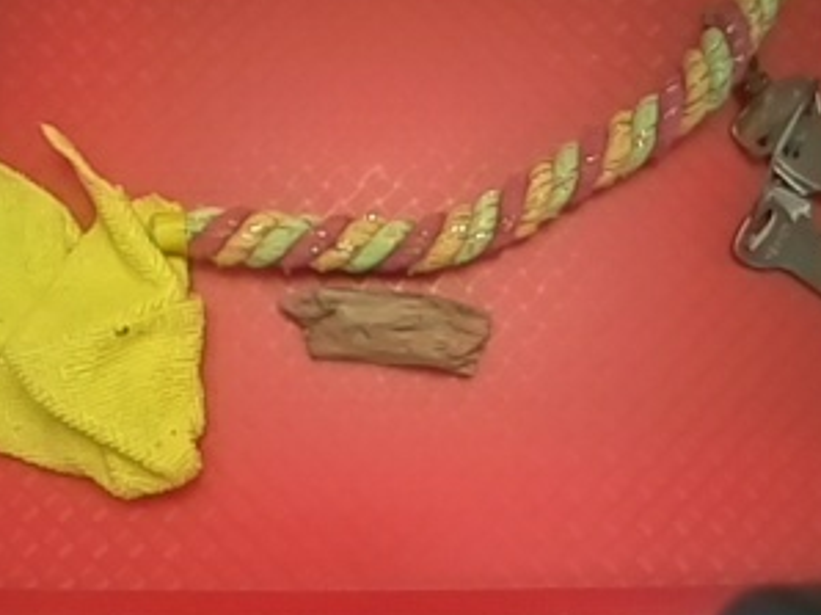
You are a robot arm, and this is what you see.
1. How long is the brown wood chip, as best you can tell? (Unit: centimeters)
~6.6 cm
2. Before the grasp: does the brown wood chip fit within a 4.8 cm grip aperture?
yep
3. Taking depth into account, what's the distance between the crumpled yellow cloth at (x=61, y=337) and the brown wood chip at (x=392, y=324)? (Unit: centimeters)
~10.3 cm
